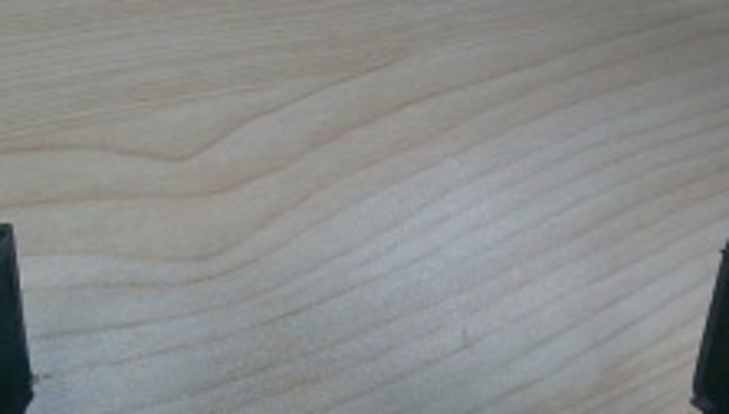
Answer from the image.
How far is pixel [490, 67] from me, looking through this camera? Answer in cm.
18.3 centimetres
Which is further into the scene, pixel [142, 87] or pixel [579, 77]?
pixel [579, 77]
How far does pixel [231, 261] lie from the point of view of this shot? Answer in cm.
13.4 centimetres
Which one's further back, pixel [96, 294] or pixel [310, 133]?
pixel [310, 133]
